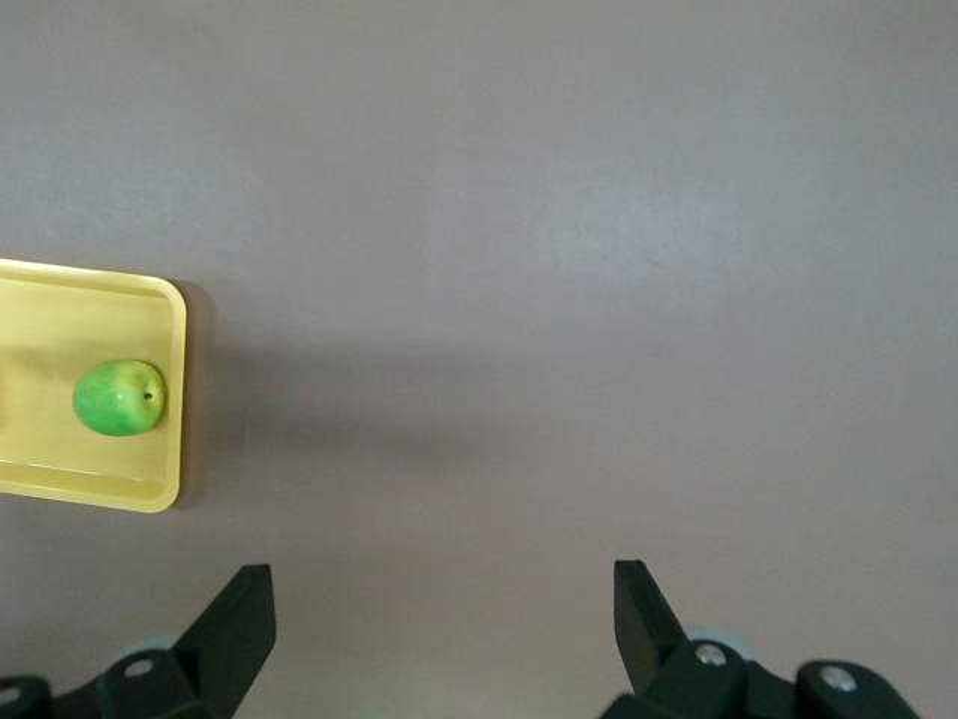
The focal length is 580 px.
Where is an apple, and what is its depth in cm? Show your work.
Location: (119, 399)
Endpoints: (119, 360), (119, 436)
Size in the image = 436 − 360 = 76 px
Real size ≈ 8.0 cm
Distance = focal length × real size / size in the image = 580 × 8.0 / 76 = 61.1 cm
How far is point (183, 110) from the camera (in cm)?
61.1
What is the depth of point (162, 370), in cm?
64.6
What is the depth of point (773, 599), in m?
0.64
